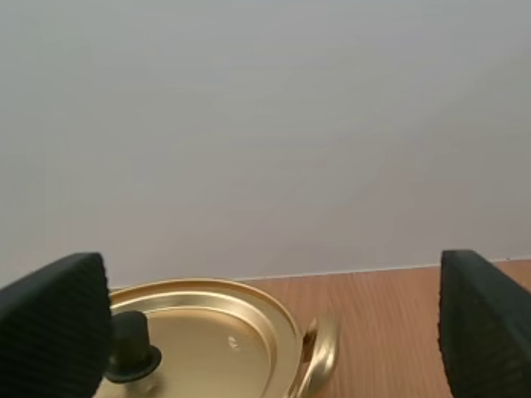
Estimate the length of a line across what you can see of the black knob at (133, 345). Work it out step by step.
True size ≈ 3.2 cm
Opposite edges: (133, 312), (133, 380)
Size in pixels = 380 − 312 = 68 px
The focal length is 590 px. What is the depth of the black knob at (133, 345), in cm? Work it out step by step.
Depth = focal length × true size / size in pixels = 590 × 3.2 / 68 = 27.8 cm
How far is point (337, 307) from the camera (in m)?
0.461
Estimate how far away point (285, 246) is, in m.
0.505
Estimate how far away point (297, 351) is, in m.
0.291
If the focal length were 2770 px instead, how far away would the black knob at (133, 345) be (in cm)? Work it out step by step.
Depth = focal length × true size / size in pixels = 2770 × 3.2 / 68 = 130.4 cm
